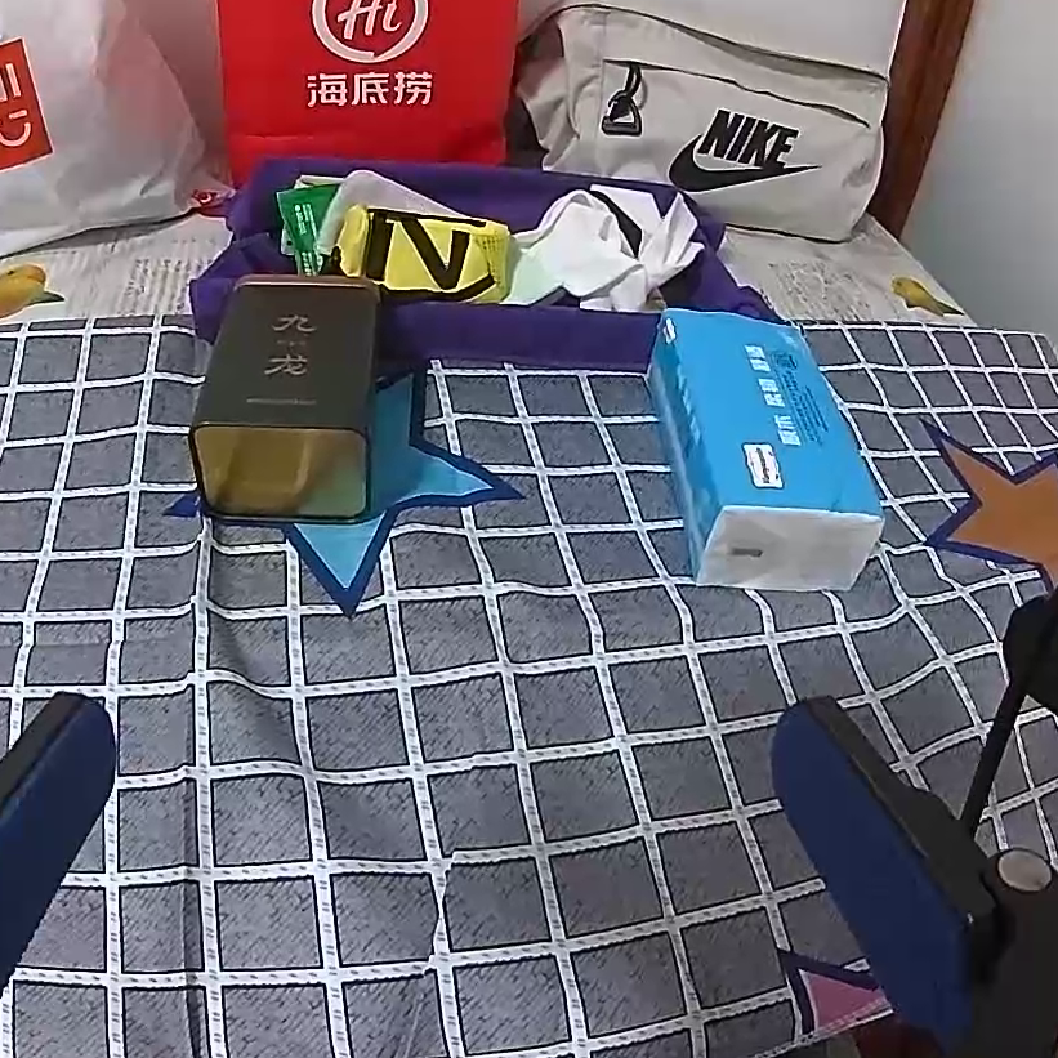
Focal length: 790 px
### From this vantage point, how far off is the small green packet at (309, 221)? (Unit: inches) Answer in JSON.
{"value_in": 20}

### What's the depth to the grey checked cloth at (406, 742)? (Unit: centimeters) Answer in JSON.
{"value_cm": 30}

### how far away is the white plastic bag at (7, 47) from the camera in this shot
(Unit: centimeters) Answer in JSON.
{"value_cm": 39}

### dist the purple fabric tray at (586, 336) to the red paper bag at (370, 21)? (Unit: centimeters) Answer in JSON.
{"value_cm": 29}

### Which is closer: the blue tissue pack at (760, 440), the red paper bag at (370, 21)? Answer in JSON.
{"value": "blue tissue pack"}

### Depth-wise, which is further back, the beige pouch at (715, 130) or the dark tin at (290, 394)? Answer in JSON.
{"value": "beige pouch"}

